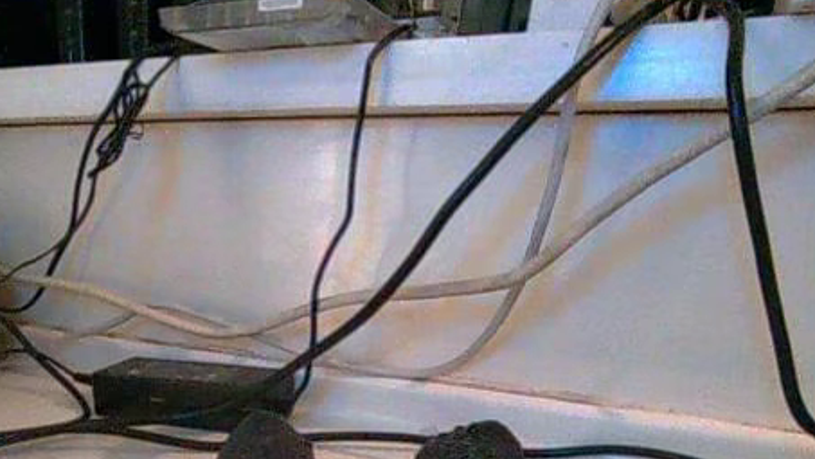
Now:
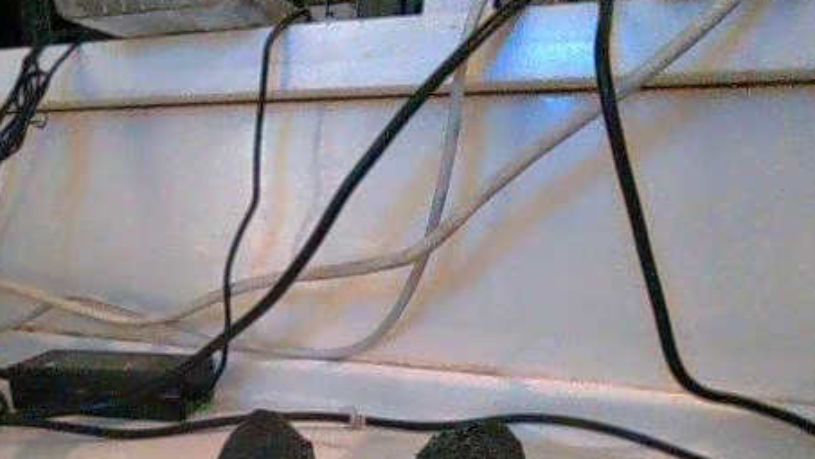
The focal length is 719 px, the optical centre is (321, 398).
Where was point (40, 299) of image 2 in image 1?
[126, 307]
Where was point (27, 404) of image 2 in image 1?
[110, 411]
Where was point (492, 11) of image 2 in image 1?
[607, 30]
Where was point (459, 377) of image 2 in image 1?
[551, 404]
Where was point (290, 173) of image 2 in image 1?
[385, 190]
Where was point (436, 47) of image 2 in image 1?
[544, 65]
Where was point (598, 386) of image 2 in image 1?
[701, 421]
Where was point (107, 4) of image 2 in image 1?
[210, 18]
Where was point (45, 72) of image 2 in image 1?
[145, 84]
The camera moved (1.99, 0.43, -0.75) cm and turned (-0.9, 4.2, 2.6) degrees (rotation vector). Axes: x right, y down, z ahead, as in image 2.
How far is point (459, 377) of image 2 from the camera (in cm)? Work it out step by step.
In image 1: (551, 404)
Lens distortion: small
Corrected for the turn = (551, 404) rotated by (0.9, -4.2, -2.6) degrees = (494, 384)
Shift in x = 494 - 459 = 35 px
Pixels from centre = 494 - 321 = 173 px
Depth = (focal length * move right - pixels from centre * move ahead) / shift = (719 * 1.99 - 173 * (-0.75)) / 35 = (1430.81 - (-129.75)) / 35 = 1560.56 / 35 = 44.6 cm
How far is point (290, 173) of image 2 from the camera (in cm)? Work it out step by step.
In image 1: (385, 190)
Lens distortion: small
Corrected for the turn = (385, 190) rotated by (0.9, -4.2, -2.6) degrees = (323, 177)
Shift in x = 323 - 290 = 33 px
Pixels from centre = 323 - 321 = 2 px
Depth = (focal length * move right - pixels from centre * move ahead) / shift = (719 * 1.99 - 2 * (-0.75)) / 33 = (1430.81 - (-1.5)) / 33 = 1432.31 / 33 = 43.4 cm
